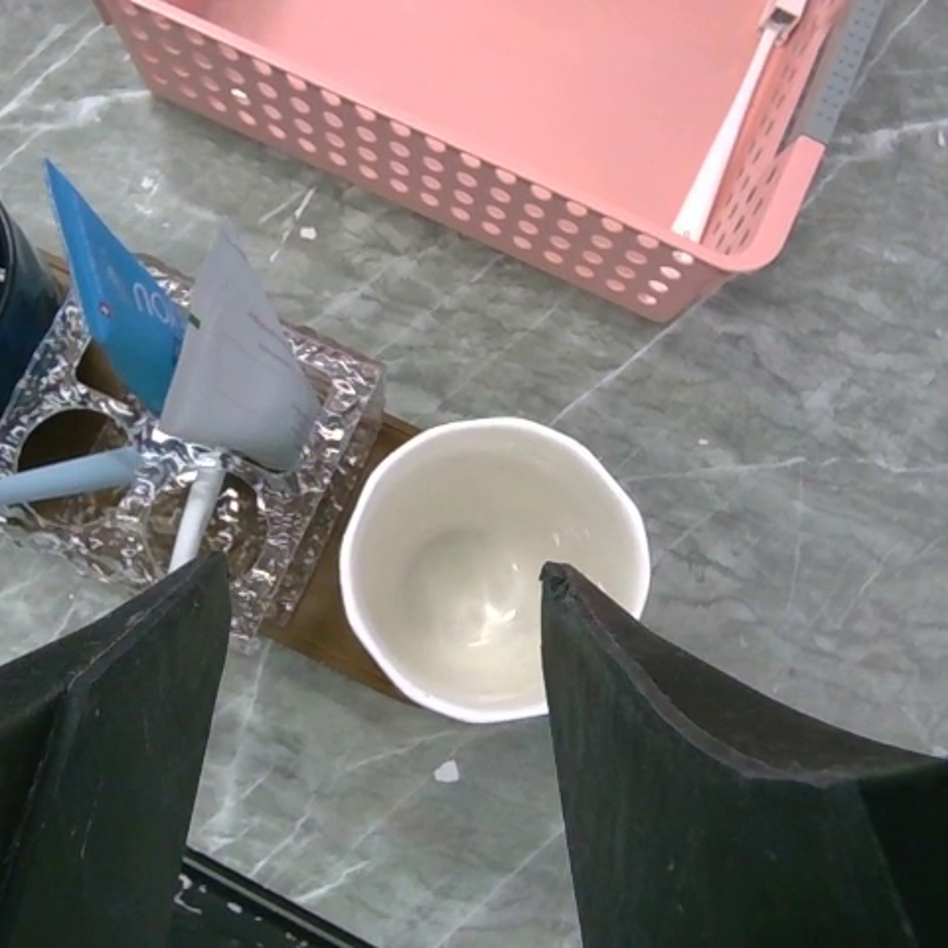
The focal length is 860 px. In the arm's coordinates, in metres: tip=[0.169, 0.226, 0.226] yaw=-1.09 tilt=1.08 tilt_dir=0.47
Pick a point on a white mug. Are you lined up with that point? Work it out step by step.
White mug: at (488, 563)
Spot straight below the gripper: (390, 603)
Offset right in the image ≈ 0.029 m
Offset up in the image ≈ 0.012 m
Image right, in the arm's axes = (cos(yaw), sin(yaw)) = (cos(-1.09), sin(-1.09)) = (0.462, -0.887)
Image up, in the arm's axes = (-sin(yaw), cos(yaw)) = (0.887, 0.462)
Move = offset right × image right + offset up × image up = 0.029 × (0.462, -0.887) + 0.012 × (0.887, 0.462) = (0.024, -0.020) m
Goal = tip + move = (0.169, 0.226) + (0.024, -0.020) = (0.193, 0.206) m
Length of the move = √(0.024² + (-0.020)²) = 0.031 m
Lined up (within 0.02 m)? 0.031 ≥ 0.02, so no
